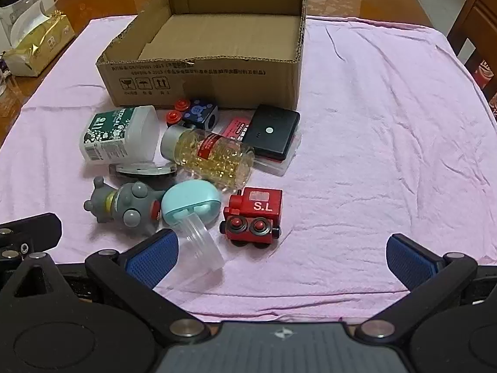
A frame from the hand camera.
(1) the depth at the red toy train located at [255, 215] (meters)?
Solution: 0.282
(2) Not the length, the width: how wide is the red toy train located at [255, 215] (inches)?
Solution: 2.0
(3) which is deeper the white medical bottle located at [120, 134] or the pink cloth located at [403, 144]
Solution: pink cloth
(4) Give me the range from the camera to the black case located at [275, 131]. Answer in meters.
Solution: 0.352
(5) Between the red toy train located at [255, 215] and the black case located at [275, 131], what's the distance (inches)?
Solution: 4.2
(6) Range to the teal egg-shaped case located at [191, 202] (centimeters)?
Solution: 29.3
